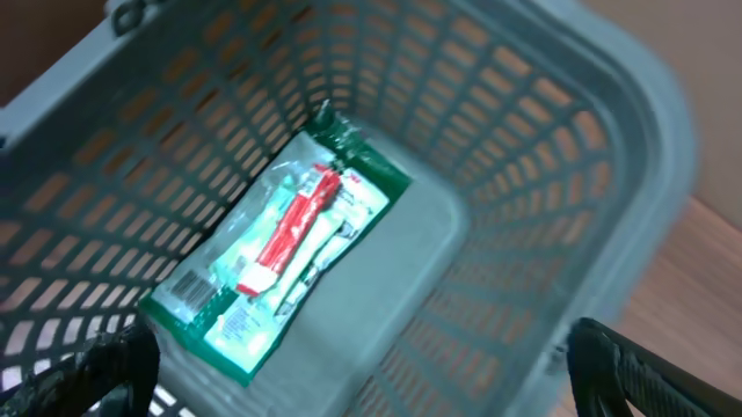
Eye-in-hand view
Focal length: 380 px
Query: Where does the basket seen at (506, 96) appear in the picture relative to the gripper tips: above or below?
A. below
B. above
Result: B.
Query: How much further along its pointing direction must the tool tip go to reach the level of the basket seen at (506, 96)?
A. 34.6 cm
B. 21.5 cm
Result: B.
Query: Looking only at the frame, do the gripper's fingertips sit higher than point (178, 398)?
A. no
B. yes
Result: B.
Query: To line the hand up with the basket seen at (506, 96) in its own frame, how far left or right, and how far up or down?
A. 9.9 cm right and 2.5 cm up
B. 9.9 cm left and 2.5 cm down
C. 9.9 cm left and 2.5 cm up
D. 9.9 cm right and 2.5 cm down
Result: A.
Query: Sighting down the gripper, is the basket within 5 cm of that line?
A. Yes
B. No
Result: B.
